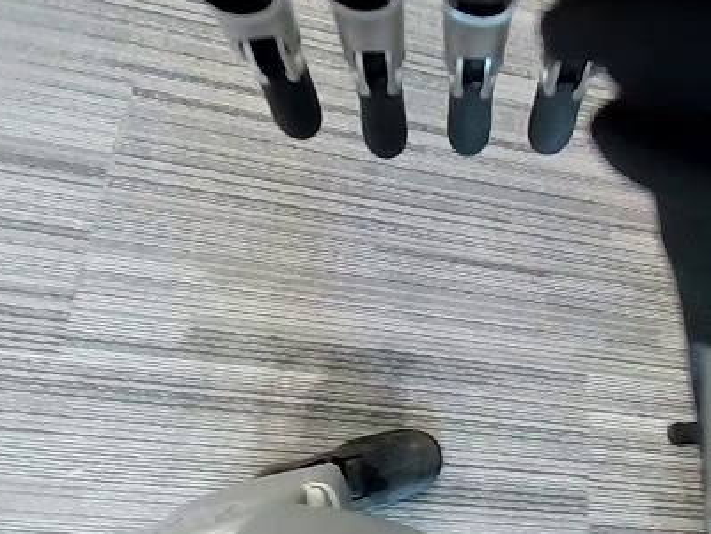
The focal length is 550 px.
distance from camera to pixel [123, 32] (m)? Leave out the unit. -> 0.693
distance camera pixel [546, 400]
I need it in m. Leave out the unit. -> 0.612
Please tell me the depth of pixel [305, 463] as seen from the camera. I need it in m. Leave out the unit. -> 0.554
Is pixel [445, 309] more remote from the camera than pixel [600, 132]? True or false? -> True
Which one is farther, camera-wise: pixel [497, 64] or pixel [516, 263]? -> pixel [516, 263]
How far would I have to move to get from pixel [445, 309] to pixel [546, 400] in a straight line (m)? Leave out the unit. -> 0.160
